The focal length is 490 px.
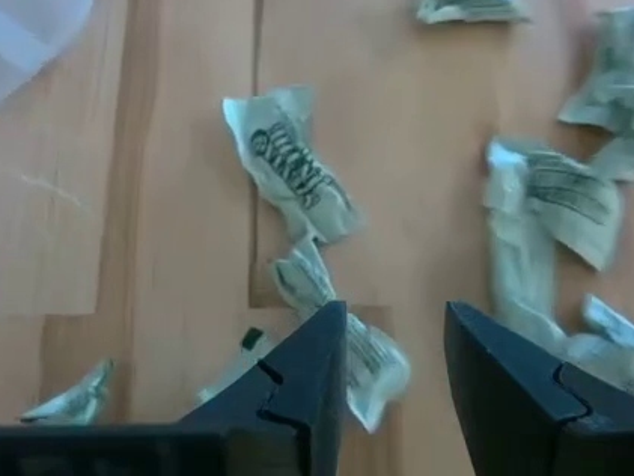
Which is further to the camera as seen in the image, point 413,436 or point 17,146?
point 17,146

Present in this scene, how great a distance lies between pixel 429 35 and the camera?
0.590 feet

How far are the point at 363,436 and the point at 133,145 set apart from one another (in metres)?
0.113

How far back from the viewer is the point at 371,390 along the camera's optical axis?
137mm

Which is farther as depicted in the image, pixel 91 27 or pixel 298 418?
pixel 91 27

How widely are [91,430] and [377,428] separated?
0.371 feet

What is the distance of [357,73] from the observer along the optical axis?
0.569ft

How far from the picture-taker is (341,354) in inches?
3.53

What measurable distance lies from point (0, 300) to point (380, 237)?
111 millimetres

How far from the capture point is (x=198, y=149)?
0.162 m

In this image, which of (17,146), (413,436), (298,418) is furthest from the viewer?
(17,146)

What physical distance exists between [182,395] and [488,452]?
0.089 meters

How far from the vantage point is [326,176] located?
15.4 centimetres

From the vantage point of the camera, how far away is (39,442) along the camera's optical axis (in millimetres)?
36

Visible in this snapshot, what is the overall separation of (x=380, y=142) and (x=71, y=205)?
0.098m

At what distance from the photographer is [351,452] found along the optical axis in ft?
0.445

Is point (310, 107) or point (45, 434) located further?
point (310, 107)

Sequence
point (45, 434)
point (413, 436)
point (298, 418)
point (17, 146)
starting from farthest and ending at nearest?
point (17, 146), point (413, 436), point (298, 418), point (45, 434)

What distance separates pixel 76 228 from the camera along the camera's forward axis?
15.2 cm

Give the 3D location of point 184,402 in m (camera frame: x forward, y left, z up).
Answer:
(0.138, 0.036, -0.045)

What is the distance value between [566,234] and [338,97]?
0.088 m

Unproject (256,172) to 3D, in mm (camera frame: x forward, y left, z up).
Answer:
(157, 18, 20)

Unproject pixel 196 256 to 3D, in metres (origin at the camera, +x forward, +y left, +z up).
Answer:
(0.151, 0.036, -0.006)
